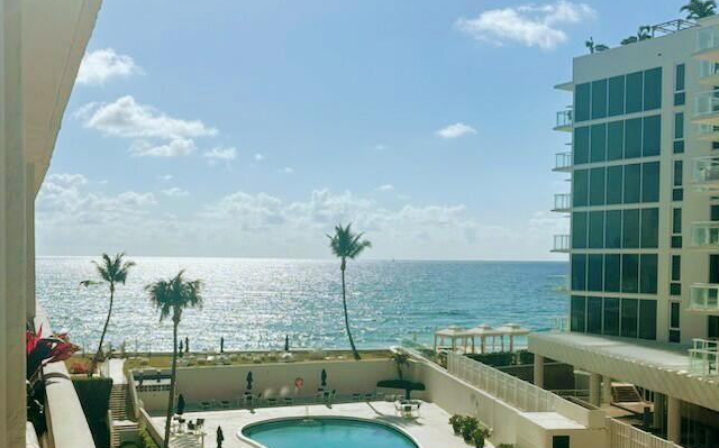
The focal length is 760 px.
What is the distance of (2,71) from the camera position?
4.28 feet

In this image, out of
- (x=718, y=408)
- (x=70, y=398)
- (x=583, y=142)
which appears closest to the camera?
(x=70, y=398)

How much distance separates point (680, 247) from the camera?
105ft

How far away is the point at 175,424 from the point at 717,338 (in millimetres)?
20319

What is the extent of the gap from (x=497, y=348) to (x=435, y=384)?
14862mm

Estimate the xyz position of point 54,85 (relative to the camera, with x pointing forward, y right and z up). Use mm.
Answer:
(4633, -1877, 851)

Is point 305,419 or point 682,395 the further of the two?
point 305,419

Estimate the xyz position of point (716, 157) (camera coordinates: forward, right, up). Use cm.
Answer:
(2692, 1257, 235)

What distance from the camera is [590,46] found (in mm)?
37263

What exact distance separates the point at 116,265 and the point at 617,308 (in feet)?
101

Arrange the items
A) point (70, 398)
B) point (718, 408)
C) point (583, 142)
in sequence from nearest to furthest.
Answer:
point (70, 398) < point (718, 408) < point (583, 142)

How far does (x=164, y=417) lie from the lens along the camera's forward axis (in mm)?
32007

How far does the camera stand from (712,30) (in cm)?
2692

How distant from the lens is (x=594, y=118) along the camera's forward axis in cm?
3493

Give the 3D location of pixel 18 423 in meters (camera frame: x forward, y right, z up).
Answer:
(1.43, -0.63, -0.37)

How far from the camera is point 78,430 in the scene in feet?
15.4

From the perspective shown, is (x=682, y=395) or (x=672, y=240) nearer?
(x=682, y=395)

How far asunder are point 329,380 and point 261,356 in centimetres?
397

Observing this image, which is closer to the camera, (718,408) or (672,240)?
(718,408)

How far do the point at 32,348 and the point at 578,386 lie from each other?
3508 centimetres

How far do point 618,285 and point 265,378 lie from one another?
16.5 meters

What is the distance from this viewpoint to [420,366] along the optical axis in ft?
124

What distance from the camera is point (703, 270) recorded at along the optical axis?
31293 millimetres
